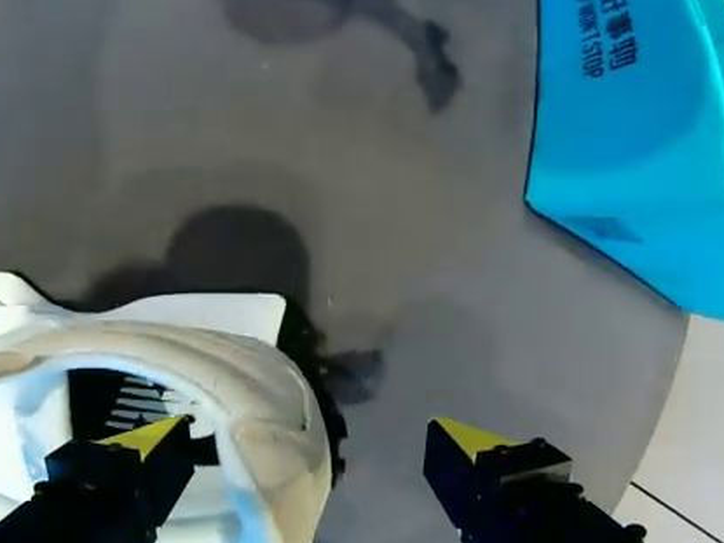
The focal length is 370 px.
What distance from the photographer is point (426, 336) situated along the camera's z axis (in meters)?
0.20

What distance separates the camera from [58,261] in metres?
0.14

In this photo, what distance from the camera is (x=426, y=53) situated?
7.58 inches

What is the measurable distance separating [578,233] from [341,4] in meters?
0.21

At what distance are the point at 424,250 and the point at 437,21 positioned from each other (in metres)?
0.15

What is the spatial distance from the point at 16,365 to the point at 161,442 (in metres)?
0.05

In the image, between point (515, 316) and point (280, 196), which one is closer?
point (280, 196)

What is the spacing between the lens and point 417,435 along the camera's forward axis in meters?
0.21

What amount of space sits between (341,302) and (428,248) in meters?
0.06

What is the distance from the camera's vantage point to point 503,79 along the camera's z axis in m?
0.21

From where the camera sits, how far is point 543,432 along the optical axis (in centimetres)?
24.2

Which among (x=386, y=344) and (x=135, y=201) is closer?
(x=135, y=201)

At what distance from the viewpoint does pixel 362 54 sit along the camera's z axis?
182mm

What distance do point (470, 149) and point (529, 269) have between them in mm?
84

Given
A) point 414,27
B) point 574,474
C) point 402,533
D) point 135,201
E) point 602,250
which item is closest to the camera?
point 135,201

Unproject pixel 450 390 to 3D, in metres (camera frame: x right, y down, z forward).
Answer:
(0.055, 0.071, 0.210)

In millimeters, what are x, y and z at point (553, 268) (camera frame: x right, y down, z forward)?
(132, -4, 228)

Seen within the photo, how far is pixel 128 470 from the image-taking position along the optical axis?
0.06 metres

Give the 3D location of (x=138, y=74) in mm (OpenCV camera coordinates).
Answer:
(-113, -107, 148)

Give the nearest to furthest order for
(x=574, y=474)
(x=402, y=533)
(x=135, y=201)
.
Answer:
(x=135, y=201) → (x=402, y=533) → (x=574, y=474)

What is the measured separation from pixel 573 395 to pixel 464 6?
29.6 cm

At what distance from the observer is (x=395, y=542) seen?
212 millimetres

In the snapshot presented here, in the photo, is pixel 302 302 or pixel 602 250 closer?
pixel 302 302
